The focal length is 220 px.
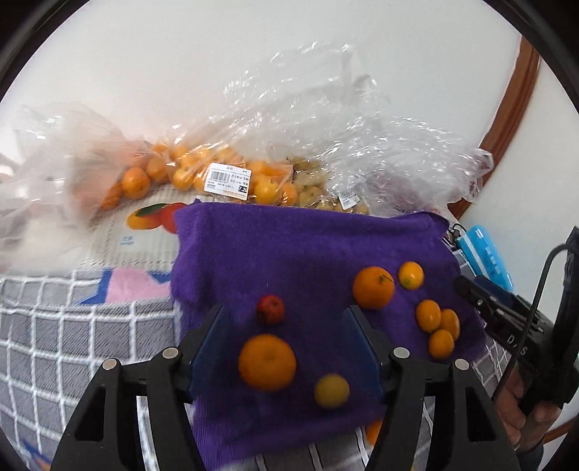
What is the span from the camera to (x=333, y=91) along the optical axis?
23.8 centimetres

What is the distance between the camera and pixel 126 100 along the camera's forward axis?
0.649ft

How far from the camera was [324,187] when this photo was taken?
275mm

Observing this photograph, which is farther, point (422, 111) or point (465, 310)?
point (422, 111)

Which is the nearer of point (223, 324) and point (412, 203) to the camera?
point (223, 324)

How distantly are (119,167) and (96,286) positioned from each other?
12.8cm

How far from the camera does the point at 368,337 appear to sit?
0.084m

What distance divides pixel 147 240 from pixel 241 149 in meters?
0.151

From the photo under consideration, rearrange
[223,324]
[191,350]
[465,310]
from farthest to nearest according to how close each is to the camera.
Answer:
[465,310] > [223,324] > [191,350]

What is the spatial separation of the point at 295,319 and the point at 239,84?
0.252 m

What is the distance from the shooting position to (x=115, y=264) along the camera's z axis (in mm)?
171

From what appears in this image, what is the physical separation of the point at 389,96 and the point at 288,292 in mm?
363

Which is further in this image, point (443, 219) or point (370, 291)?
point (443, 219)

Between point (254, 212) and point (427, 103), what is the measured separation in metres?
0.408

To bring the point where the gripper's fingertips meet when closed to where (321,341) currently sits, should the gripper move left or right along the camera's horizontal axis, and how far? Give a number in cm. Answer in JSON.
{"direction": "right", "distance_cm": 3.1}

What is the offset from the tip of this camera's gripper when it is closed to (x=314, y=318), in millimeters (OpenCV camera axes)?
(26, 25, 63)

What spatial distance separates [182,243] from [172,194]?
11.1cm

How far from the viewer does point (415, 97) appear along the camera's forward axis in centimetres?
28.6

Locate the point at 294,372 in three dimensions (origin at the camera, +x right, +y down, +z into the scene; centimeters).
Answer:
(0.6, 8.4, 13.9)

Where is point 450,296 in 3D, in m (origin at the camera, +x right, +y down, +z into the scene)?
(0.228, 0.062, 0.241)

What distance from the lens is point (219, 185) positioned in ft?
0.816

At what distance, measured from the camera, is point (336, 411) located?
14.1 cm

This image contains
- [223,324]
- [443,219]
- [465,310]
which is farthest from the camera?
[443,219]

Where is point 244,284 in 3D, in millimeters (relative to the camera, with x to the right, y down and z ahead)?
(-36, 29, 193)

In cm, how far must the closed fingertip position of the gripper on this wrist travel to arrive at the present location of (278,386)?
5.6

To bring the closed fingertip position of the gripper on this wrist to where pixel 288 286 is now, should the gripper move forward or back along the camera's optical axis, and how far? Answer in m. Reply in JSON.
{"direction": "forward", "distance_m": 0.078}

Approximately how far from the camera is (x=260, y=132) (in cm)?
24.1
